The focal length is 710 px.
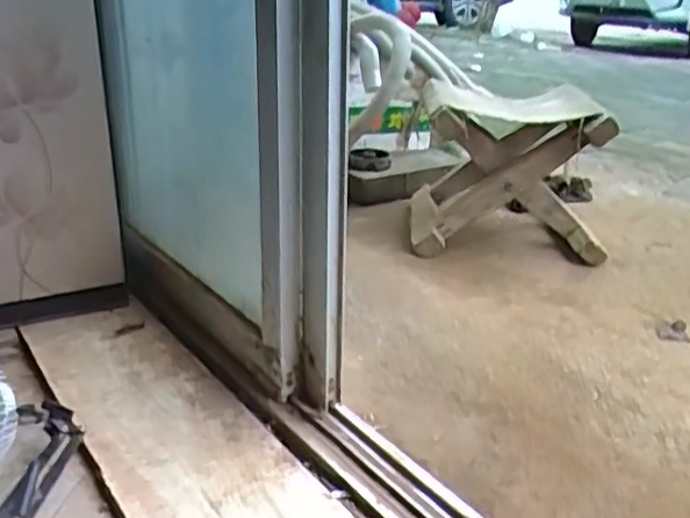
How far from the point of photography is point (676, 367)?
0.83 meters

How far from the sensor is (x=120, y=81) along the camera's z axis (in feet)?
3.49

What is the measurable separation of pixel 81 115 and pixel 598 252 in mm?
765

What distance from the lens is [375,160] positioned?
4.280 ft

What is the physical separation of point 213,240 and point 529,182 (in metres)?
0.65

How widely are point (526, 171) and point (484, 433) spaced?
461 millimetres

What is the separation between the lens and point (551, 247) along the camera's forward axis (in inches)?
46.81

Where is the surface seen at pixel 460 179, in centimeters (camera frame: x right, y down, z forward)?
(20.1, -13.8, 123.2)

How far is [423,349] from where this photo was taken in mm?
874

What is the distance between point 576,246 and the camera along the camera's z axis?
1.12 metres

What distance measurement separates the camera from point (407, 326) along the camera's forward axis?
0.90 metres

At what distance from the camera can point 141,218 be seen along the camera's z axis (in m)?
1.43

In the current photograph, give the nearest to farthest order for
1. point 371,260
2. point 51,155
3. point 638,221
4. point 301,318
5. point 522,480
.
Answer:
point 522,480 < point 301,318 < point 51,155 < point 371,260 < point 638,221

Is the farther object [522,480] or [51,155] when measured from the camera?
[51,155]

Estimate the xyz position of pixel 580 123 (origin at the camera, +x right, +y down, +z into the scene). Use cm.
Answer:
(34.1, -19.6, 102.9)

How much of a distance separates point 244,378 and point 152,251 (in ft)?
0.91

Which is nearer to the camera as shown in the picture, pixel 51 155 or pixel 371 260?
pixel 51 155

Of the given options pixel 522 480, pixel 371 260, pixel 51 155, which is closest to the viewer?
pixel 522 480

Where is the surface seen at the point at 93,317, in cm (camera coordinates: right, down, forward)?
(-35.8, 8.4, 101.0)

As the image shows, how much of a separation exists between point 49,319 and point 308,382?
1.308ft

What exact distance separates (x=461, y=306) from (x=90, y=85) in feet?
1.77

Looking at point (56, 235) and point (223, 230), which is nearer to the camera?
point (56, 235)

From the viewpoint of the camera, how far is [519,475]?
716 mm
